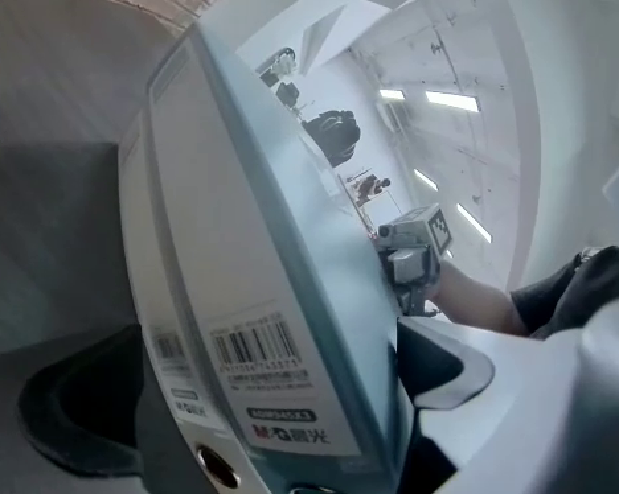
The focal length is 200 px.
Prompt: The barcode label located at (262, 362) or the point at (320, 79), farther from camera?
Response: the point at (320, 79)

